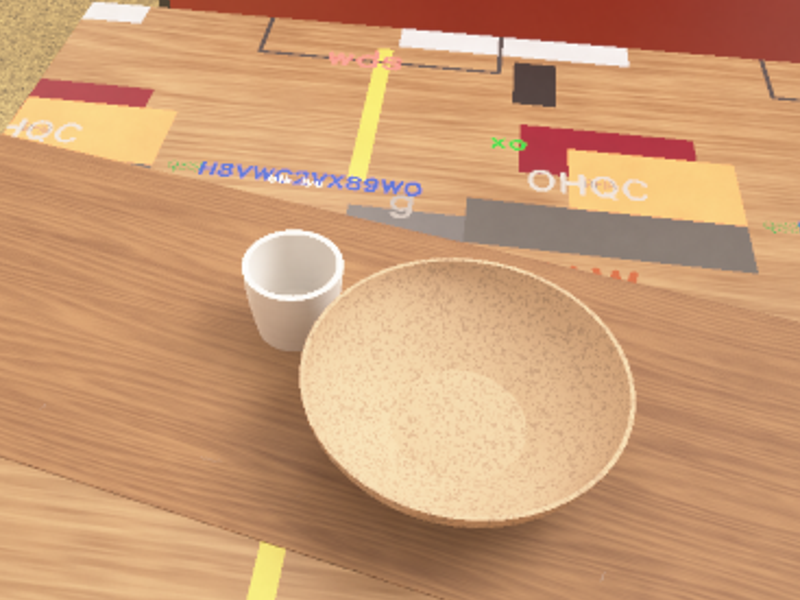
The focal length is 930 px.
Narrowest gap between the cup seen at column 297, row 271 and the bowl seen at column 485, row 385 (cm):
0.4
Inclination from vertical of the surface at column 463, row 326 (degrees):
57
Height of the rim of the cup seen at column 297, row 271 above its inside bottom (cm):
3.6
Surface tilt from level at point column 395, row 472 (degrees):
29
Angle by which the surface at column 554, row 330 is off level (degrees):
46
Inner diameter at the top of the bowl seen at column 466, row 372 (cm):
14.4
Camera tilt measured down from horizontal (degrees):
46
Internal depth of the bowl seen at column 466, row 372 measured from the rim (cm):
3.7
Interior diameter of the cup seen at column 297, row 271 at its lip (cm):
4.4
